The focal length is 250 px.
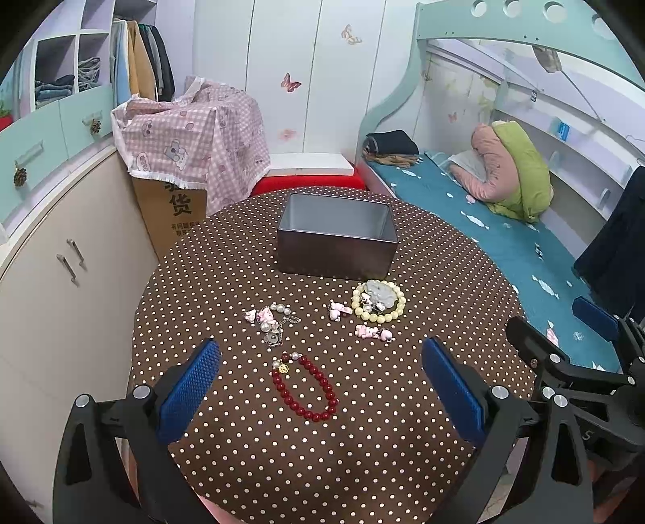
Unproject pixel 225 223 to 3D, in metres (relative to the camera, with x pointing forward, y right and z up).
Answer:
(0.401, -0.170, 0.079)

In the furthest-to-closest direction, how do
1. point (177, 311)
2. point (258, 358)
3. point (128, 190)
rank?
point (128, 190), point (177, 311), point (258, 358)

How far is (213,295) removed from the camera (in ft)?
0.95

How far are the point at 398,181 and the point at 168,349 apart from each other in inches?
53.93

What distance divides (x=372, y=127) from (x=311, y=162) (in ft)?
1.75

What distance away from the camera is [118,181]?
0.70m

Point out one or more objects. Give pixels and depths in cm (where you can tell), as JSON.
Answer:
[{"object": "dotted tablecloth", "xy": [363, 463], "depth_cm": 17.1}, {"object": "pale yellow bead bracelet", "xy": [379, 302]}, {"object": "grey tin box", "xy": [336, 237], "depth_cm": 28.9}]

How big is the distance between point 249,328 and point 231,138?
91.2 cm

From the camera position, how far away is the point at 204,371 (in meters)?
0.09

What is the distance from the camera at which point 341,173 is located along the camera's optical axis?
1.45 meters

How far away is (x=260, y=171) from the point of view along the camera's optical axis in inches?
51.63

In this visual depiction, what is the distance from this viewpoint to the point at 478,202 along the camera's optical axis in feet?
4.21

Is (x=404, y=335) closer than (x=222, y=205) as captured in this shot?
Yes

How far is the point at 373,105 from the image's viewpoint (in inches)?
56.38

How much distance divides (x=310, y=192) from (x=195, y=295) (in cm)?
31.8

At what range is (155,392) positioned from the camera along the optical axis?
0.207 ft

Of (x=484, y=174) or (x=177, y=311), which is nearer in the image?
(x=177, y=311)

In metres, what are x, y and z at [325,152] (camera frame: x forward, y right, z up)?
(1.653, 0.015, 0.847)
